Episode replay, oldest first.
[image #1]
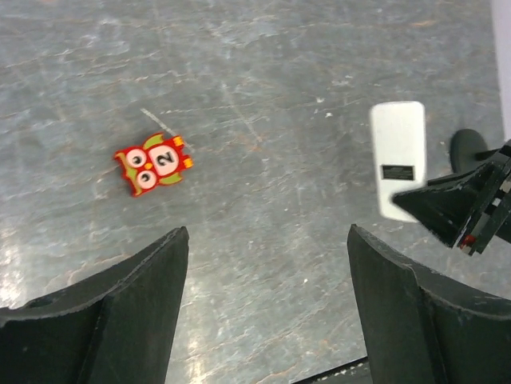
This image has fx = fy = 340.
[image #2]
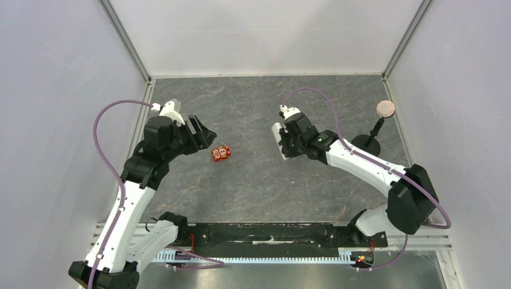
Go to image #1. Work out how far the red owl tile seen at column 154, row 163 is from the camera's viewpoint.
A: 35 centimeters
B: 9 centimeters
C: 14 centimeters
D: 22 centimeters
A
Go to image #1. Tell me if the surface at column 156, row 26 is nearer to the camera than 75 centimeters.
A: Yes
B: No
A
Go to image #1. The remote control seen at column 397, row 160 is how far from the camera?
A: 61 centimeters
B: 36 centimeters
B
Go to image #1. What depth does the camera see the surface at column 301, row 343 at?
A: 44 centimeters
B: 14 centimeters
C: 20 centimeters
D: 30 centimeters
A
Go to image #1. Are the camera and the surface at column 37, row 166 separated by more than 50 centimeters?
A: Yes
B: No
B
